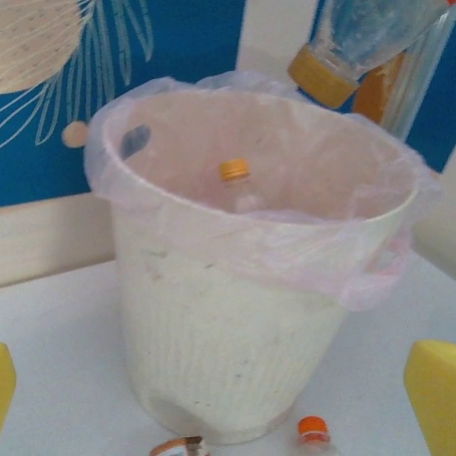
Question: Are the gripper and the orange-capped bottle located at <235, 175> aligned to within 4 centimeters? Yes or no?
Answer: no

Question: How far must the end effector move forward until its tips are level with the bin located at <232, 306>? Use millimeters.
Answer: 149 millimeters

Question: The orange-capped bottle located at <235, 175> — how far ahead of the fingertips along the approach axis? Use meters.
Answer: 0.317 meters

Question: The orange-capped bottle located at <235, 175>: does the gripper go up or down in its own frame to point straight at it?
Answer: down

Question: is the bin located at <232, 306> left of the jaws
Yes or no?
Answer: no

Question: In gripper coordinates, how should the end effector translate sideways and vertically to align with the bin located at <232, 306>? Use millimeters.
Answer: right 17 millimeters; down 103 millimeters

